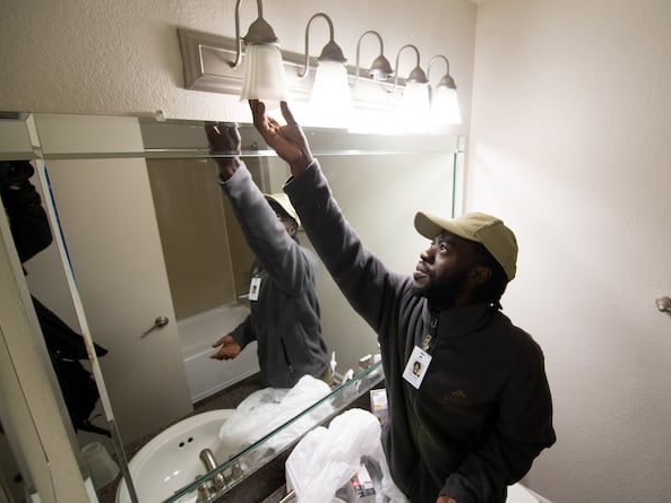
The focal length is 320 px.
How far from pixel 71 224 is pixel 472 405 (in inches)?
33.2

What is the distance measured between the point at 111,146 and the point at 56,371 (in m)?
0.37

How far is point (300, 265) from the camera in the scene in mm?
915

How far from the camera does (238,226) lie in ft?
2.47

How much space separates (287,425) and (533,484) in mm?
1372

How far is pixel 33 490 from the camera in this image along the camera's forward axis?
48 cm

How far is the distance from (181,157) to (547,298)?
1.38 m

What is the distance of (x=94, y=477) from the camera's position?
56cm

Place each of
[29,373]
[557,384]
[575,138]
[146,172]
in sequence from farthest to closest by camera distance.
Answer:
[557,384] > [575,138] > [146,172] > [29,373]

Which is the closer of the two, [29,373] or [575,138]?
[29,373]

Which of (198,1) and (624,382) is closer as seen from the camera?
(198,1)

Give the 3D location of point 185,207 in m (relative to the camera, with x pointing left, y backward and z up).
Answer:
(0.31, -0.67, 0.09)

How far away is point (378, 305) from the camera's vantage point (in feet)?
2.71

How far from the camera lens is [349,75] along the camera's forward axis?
893mm

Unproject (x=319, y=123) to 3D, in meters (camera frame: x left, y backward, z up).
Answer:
(0.04, -0.86, 0.34)

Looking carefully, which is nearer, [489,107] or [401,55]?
[401,55]

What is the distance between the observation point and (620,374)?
1171 mm

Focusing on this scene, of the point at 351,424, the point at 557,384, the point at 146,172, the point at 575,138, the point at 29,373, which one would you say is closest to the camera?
the point at 29,373

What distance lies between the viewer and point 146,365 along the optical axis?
66 centimetres

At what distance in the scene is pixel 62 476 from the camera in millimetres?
540

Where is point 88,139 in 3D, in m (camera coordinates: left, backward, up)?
(0.41, -0.53, 0.18)

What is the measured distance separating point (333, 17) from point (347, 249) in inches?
23.8

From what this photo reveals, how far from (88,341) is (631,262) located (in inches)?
59.2
